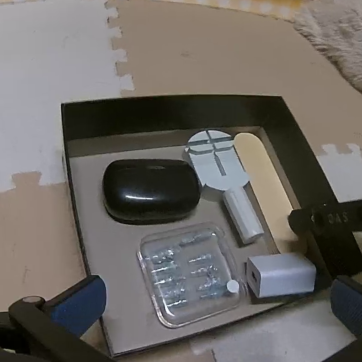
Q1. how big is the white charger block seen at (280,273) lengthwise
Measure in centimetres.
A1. It's 6 centimetres long.

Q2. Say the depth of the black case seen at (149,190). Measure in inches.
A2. It's roughly 10 inches from the lens.

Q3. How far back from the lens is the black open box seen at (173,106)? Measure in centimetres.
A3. Its depth is about 28 centimetres.

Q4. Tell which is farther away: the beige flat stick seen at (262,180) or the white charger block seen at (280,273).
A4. My answer is the beige flat stick.

